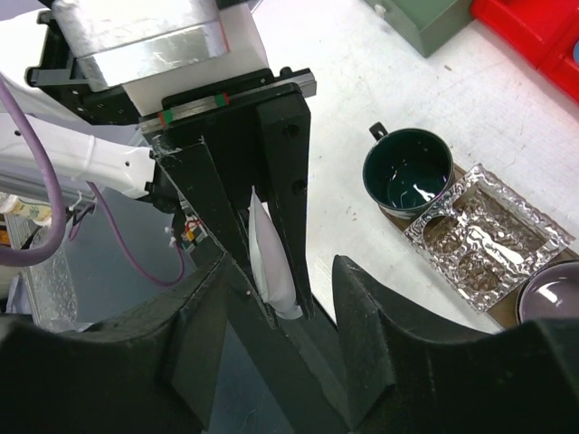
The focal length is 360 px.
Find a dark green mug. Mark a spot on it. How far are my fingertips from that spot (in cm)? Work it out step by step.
Where the fingertips would meet: at (280, 260), depth ~ 14.9 cm
Dark green mug: at (409, 166), depth ~ 43.3 cm
Forward = object depth - fingertip depth = 43.3 - 14.9 = 28.4 cm
Right of the fingertips ~ 15.1 cm
Down from the fingertips ~ -7.8 cm
Straight-line distance = sqrt(forward**2 + right**2 + down**2) = sqrt(28.4**2 + 15.1**2 + (-7.8)**2) = 33.1 cm
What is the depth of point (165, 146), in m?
0.145
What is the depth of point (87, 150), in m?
0.438
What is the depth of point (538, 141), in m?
0.401
